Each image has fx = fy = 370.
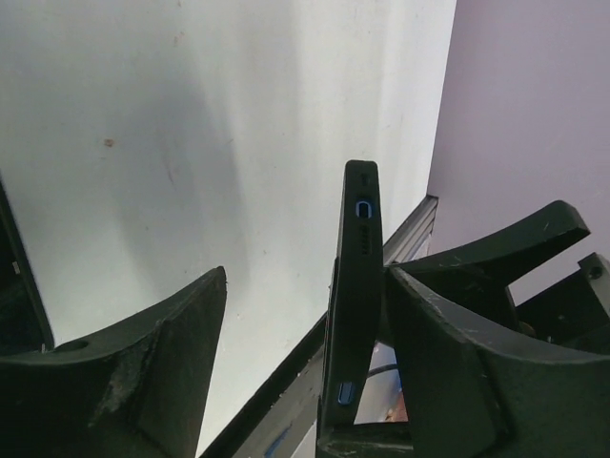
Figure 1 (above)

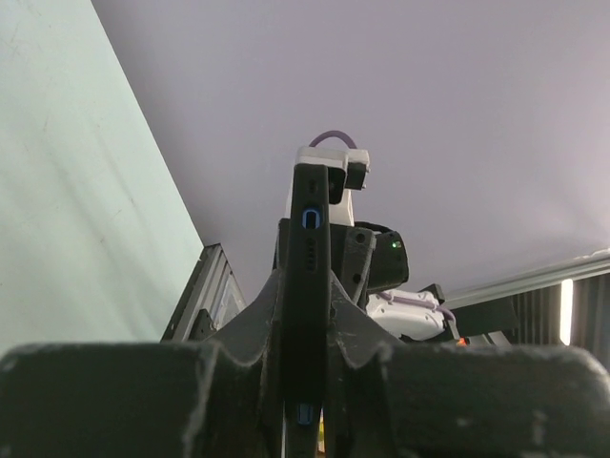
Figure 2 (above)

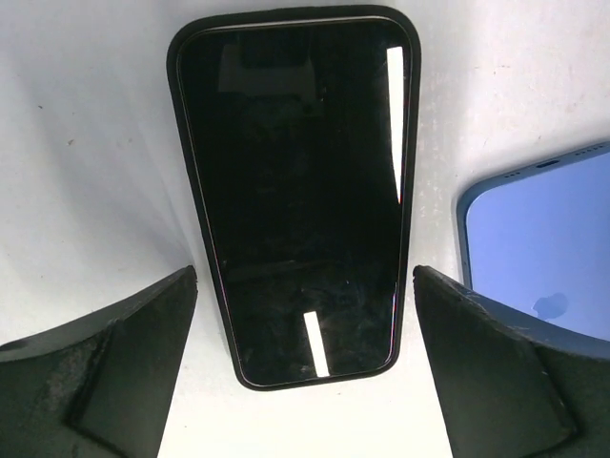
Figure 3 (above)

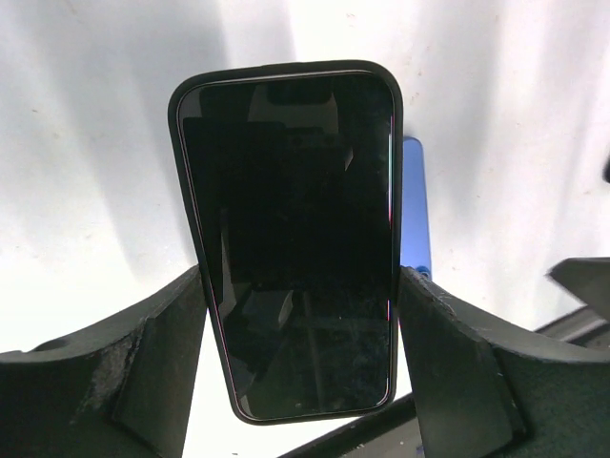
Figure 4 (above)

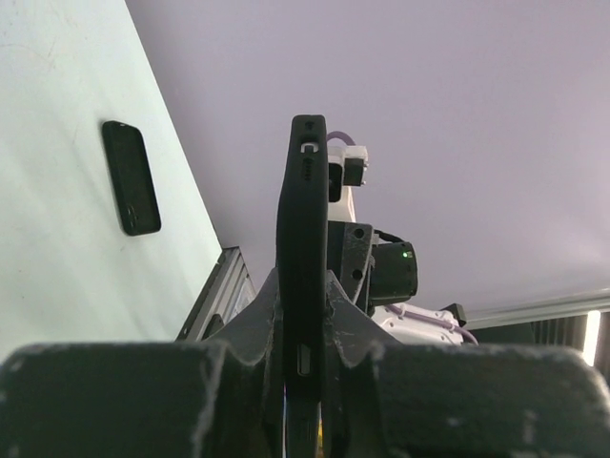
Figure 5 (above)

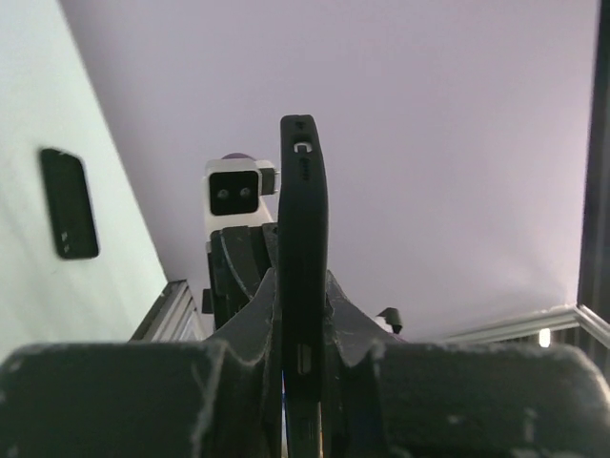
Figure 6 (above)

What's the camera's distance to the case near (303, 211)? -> 9.4 cm
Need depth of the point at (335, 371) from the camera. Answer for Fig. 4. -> 16.0 cm
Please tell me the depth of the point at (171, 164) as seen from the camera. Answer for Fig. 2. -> 75.8 cm
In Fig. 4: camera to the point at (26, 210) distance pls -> 17.7 cm
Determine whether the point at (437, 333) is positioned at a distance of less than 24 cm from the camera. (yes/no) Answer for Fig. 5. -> No
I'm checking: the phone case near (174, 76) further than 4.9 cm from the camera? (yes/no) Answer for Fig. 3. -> Yes
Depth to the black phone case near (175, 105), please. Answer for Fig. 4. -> 12.0 cm
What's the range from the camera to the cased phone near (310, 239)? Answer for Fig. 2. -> 11.1 cm
